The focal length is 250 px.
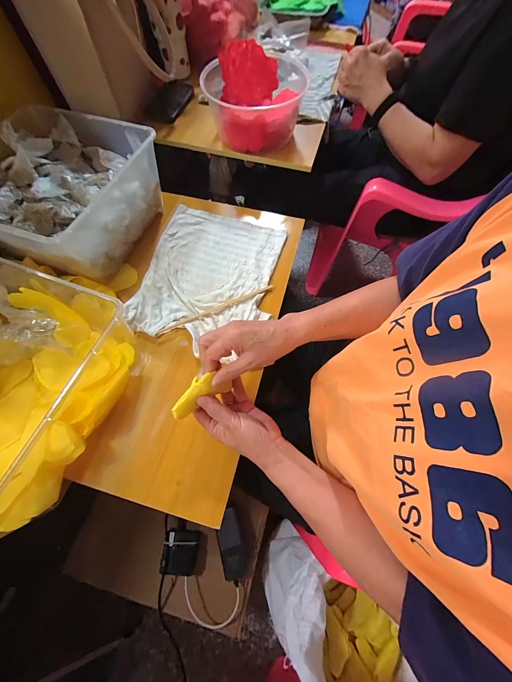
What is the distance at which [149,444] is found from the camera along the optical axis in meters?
0.385

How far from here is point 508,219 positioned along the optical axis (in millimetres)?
189

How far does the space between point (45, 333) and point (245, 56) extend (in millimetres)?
718

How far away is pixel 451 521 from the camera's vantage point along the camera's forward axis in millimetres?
168

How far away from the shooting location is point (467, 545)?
0.516 ft

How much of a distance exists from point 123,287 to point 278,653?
3.135 ft

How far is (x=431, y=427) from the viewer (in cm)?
19.1

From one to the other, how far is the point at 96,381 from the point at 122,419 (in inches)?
3.00

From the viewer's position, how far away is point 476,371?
0.171m

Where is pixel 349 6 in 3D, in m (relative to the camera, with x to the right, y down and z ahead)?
(0.390, -1.392, 1.050)

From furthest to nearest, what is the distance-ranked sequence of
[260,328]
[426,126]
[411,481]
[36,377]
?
[426,126], [36,377], [260,328], [411,481]

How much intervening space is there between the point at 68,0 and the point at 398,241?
89.5 centimetres

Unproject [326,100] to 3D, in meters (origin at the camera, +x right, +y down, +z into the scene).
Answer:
(0.189, -0.650, 0.682)

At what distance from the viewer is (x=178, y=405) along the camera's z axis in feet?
1.038

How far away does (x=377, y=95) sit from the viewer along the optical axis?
1.837ft

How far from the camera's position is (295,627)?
1.489ft

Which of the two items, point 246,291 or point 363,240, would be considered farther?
point 363,240

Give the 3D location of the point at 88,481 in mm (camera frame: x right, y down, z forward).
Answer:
(-242, 203, 365)

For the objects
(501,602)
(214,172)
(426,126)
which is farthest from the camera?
(214,172)

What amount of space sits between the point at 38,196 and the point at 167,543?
0.758 m

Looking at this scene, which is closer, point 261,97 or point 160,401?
point 160,401

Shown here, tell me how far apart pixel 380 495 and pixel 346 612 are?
21.94 inches

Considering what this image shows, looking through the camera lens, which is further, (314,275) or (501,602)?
(314,275)
